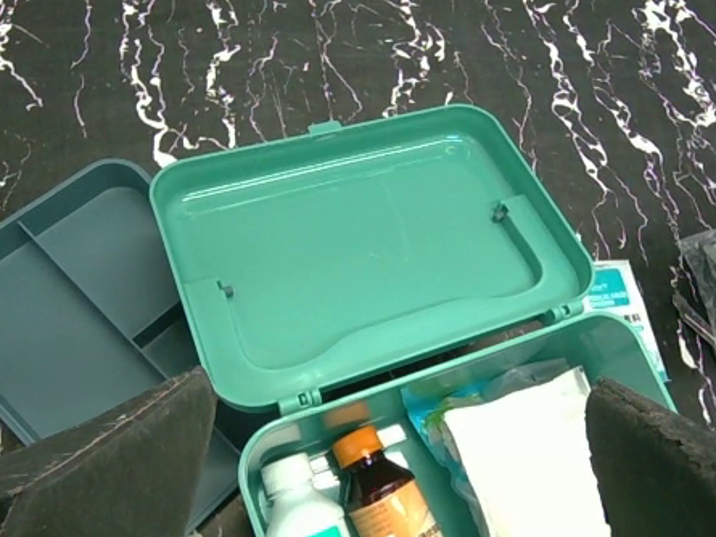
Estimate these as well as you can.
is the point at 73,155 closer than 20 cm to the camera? no
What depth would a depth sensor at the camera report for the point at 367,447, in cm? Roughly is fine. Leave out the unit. 36
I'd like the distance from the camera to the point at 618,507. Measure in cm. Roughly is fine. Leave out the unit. 12
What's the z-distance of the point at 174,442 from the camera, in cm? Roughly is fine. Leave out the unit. 13
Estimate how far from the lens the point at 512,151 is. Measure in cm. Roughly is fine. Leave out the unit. 39
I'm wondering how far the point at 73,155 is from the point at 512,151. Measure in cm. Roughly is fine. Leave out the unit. 30
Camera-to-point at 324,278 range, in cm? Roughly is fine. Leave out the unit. 35
